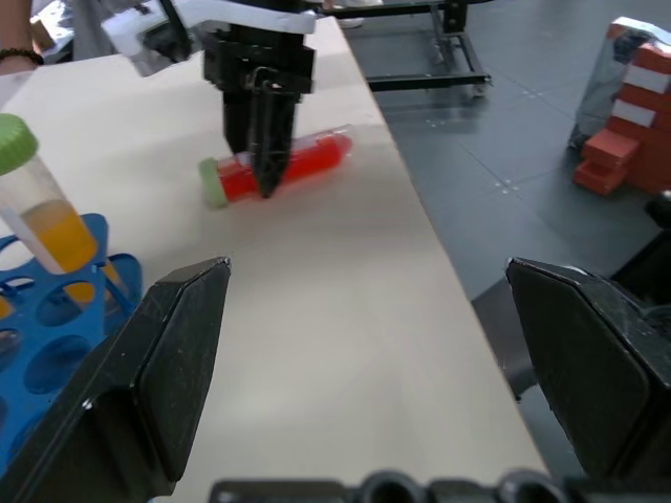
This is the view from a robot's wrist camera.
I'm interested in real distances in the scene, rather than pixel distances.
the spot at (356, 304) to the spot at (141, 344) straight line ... 7 inches
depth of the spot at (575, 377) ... 3 inches
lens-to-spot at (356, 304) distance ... 9 inches
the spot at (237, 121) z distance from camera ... 11 inches
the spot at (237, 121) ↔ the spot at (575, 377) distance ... 10 inches
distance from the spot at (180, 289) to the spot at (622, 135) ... 59 inches
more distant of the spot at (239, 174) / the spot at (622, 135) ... the spot at (622, 135)
